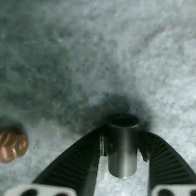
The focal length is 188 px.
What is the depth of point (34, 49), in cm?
9.3
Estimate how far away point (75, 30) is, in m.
0.09
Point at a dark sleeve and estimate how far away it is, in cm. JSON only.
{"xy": [123, 159], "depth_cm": 10.8}
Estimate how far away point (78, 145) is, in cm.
10.0
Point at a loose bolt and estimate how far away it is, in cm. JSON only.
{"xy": [8, 144], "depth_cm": 10.7}
